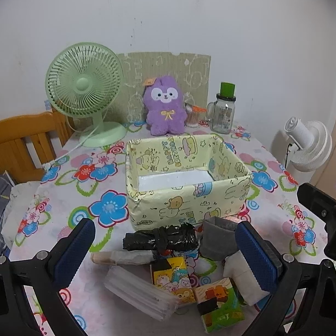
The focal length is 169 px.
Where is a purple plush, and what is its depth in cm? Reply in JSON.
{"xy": [165, 108], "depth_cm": 52.7}
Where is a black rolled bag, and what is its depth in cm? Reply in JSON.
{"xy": [162, 240], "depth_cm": 22.8}
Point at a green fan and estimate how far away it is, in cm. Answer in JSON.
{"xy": [86, 95], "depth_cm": 36.8}
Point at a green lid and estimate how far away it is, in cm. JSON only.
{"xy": [227, 89], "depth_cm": 49.8}
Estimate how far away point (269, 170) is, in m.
0.420
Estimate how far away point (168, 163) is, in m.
0.368
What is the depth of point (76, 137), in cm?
56.3
